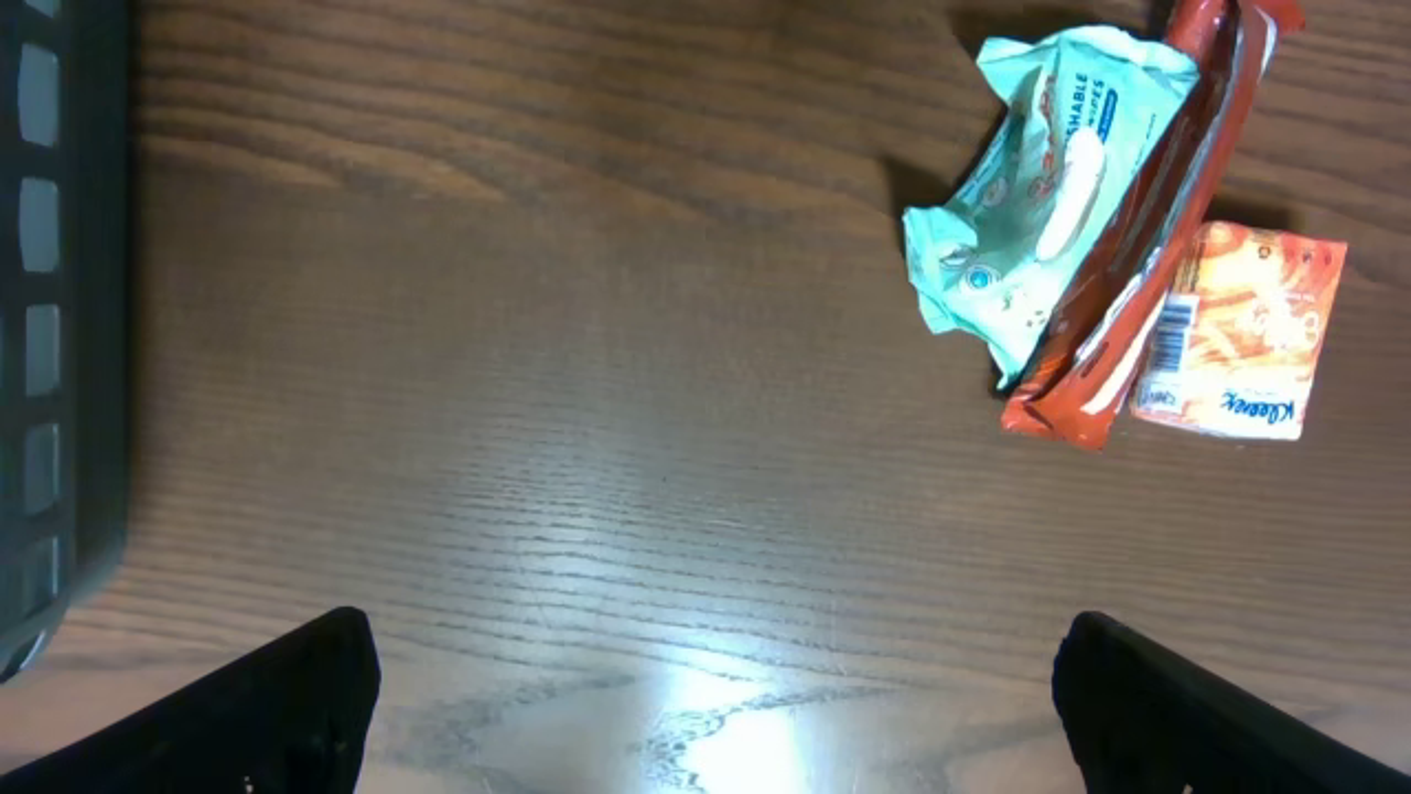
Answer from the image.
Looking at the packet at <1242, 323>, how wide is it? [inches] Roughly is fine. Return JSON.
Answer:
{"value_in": 2}
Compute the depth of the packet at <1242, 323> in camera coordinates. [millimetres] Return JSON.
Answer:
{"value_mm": 250}
